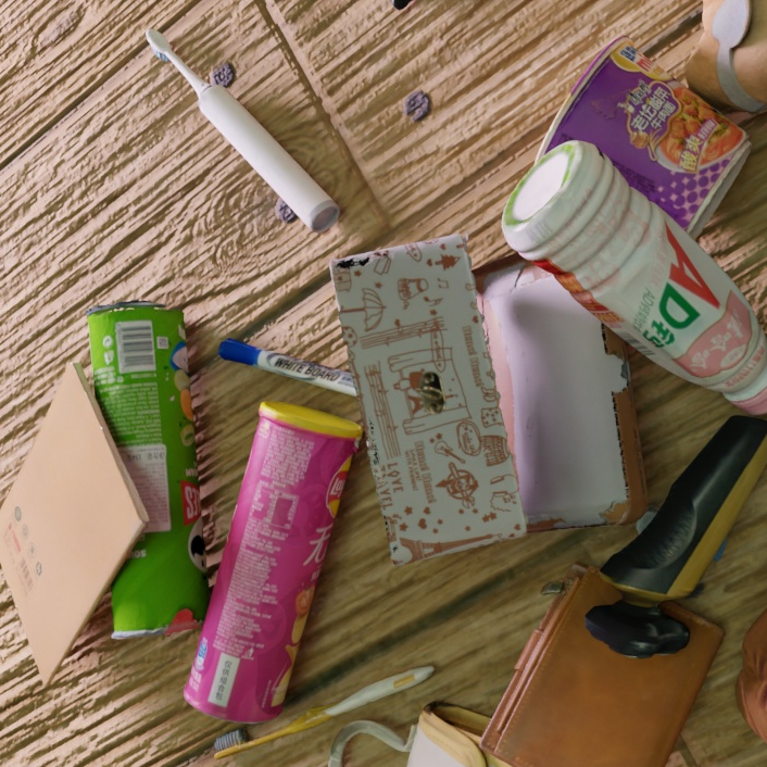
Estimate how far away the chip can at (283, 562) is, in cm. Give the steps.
Edge pixels: (311, 408), (228, 721)
Physical size parallel to the image plane: about 22.3 cm
Size in pixels = sqrt((311 - 228)^2 + (721 - 408)^2) = 324 px
Focal length: about 1000 px
Distance = focal length * physical size / size in pixels = 1000 * 22.3 / 324 = 68.8 cm
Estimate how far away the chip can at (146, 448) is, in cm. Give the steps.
Edge pixels: (136, 300), (161, 634)
Physical size parallel to the image plane: about 24.3 cm
Size in pixels = sqrt((161 - 136)^2 + (634 - 300)^2) = 335 px
Distance = focal length * physical size / size in pixels = 1000 * 24.3 / 335 = 72.5 cm
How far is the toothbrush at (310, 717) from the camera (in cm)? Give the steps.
Edge pixels: (215, 749), (434, 671)
Physical size parallel to the image plane: about 16.4 cm
Size in pixels = sqrt((434 - 215)^2 + (749 - 671)^2) = 232 px
Distance = focal length * physical size / size in pixels = 1000 * 16.4 / 232 = 70.7 cm
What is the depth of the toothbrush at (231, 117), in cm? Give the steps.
Edge pixels: (146, 32), (332, 225)
Physical size parallel to the image plane: about 19.9 cm
Size in pixels = sqrt((332 - 146)^2 + (225 - 32)^2) = 268 px
Distance = focal length * physical size / size in pixels = 1000 * 19.9 / 268 = 74.3 cm
